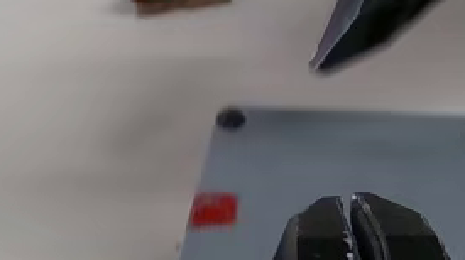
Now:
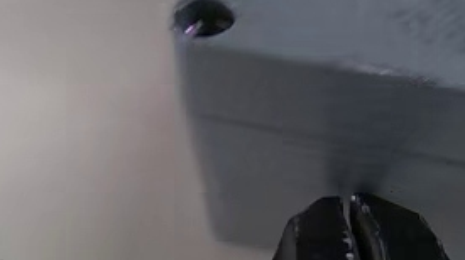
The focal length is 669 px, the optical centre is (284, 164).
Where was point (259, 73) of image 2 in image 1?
out of view
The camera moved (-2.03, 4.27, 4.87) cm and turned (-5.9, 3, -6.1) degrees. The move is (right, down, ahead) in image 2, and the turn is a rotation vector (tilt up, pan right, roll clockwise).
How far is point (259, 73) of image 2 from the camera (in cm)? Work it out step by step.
In image 1: out of view, so can't triangulate
Depth by eye ≈ 7.9 cm
